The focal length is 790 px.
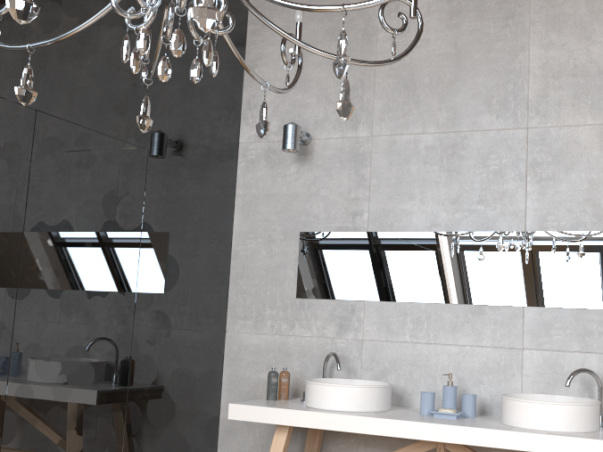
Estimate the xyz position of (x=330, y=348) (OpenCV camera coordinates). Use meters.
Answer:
(0.16, 0.67, 4.35)

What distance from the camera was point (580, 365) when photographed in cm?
374

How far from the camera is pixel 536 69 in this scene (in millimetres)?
4038

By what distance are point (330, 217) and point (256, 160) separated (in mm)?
612

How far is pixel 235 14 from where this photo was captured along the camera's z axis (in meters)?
4.77

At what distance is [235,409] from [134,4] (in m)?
2.05

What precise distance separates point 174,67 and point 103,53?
55 cm

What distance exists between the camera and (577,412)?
3.34 meters

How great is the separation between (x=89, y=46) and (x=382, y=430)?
219cm

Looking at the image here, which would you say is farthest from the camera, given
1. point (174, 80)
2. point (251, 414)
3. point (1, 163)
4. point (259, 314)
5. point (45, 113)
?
point (259, 314)

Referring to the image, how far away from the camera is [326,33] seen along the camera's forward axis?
463 centimetres

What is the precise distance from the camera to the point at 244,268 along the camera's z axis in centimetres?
467

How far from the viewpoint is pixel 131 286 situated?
3923 millimetres

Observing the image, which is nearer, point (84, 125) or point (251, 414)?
point (84, 125)

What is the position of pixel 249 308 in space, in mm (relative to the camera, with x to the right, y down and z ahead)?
(-300, 480, 4613)

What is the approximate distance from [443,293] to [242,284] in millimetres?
1225

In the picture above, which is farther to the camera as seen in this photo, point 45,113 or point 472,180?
point 472,180

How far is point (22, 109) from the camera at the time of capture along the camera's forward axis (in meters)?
3.32

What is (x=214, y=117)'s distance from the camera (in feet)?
15.0

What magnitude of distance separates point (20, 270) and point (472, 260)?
2157 mm

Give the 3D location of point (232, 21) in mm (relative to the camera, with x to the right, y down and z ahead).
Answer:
(-194, -575, 2243)

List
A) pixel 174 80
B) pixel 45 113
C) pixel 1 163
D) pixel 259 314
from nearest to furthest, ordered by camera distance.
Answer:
pixel 1 163 < pixel 45 113 < pixel 174 80 < pixel 259 314

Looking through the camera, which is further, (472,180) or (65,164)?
(472,180)
